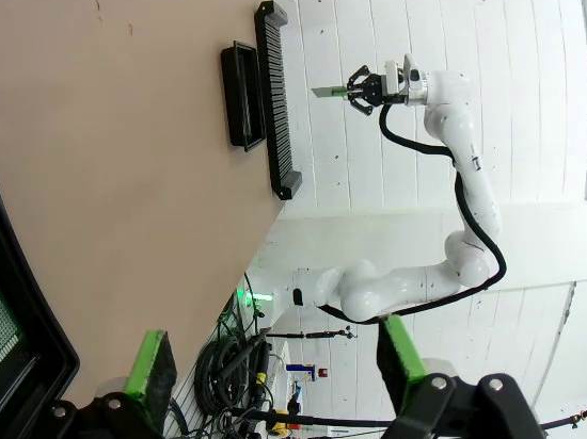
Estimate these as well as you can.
What's the depth to point (48, 319)? 0.201 metres.
What's the range from the camera to point (535, 213)? 1.942 metres.
Looking at this photo, what's the depth of point (218, 271)? 0.575 metres.
